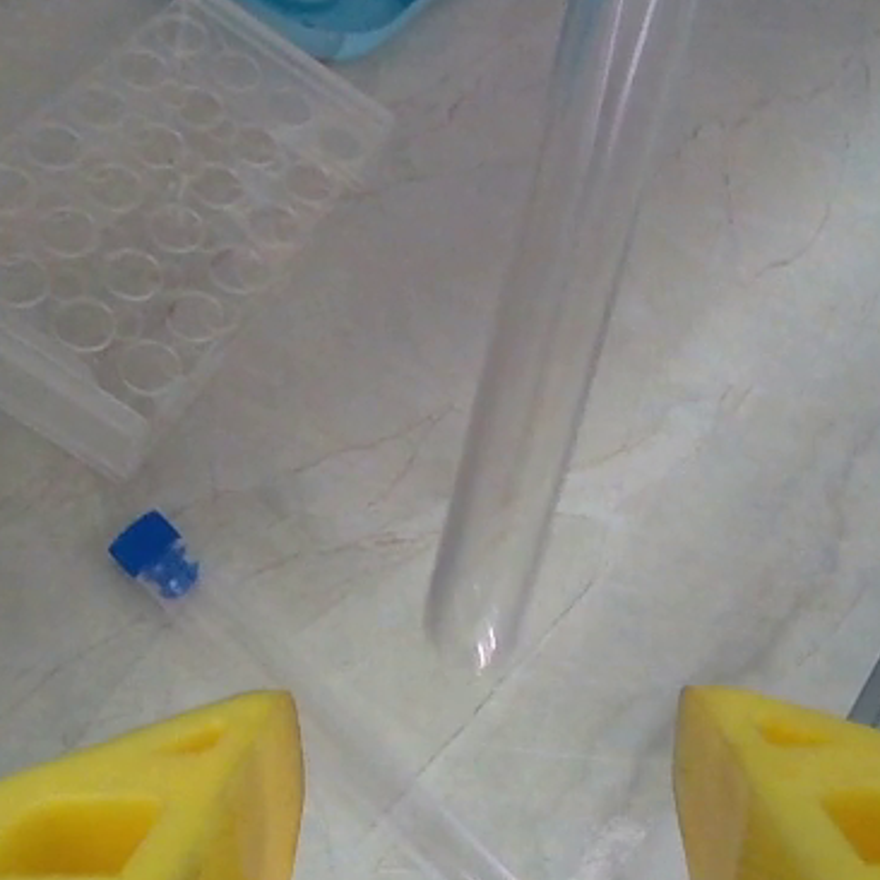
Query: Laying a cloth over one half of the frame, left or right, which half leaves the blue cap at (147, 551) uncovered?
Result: Right.
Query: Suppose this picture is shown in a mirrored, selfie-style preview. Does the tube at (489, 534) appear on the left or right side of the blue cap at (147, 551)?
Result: Left.
